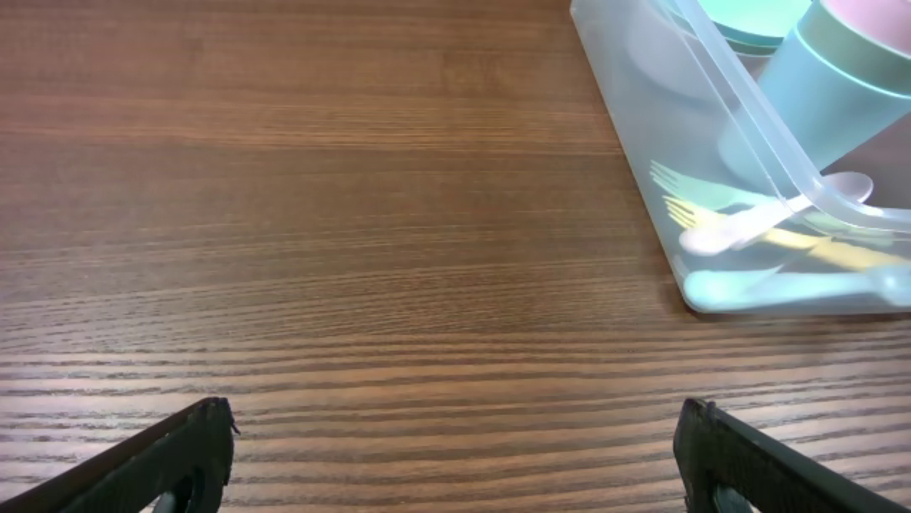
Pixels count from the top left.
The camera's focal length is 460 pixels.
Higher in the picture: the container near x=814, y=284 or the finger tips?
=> The container near x=814, y=284 is higher in the picture.
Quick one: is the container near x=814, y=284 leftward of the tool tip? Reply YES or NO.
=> NO
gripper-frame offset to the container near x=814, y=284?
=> Go 182 mm to the right, 42 mm down and 132 mm forward.
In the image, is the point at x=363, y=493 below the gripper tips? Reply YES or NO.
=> YES.
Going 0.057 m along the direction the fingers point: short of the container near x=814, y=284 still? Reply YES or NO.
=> YES
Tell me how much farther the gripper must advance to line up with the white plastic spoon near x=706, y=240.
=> 136 mm from the fingertips.
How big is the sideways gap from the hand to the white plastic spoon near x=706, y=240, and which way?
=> Approximately 123 mm to the right.
